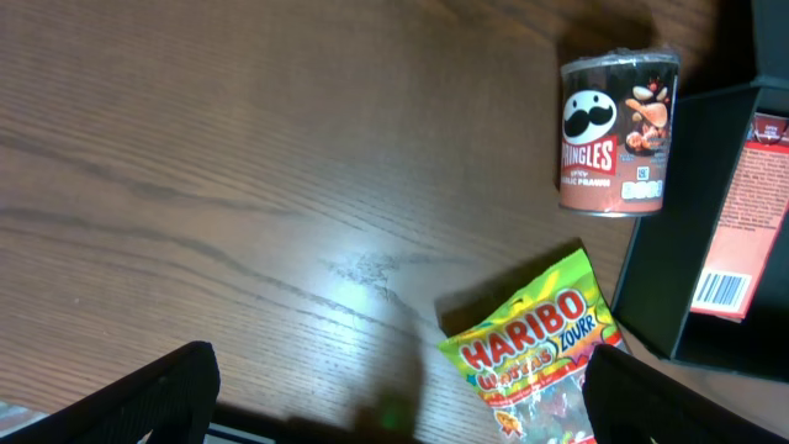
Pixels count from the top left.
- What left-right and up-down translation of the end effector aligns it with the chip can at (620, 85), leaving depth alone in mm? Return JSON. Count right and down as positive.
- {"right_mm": 139, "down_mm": -40}
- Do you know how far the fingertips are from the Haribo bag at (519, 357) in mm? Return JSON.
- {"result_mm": 262}
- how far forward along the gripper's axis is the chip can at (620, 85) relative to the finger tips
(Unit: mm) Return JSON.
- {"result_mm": 188}
